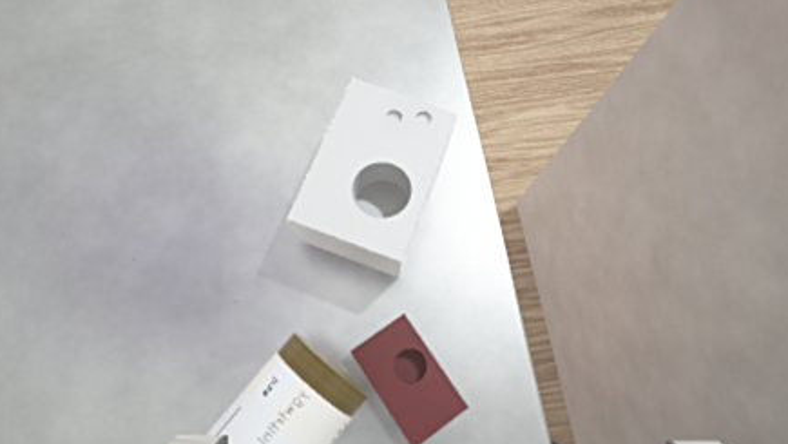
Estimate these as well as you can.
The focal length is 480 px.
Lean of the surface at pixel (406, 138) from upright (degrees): 90
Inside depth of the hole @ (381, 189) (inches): 1.3
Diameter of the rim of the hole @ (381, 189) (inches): 1.5
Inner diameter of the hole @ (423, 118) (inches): 0.4
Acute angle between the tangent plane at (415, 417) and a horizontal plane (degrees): 0
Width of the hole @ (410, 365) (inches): 0.8
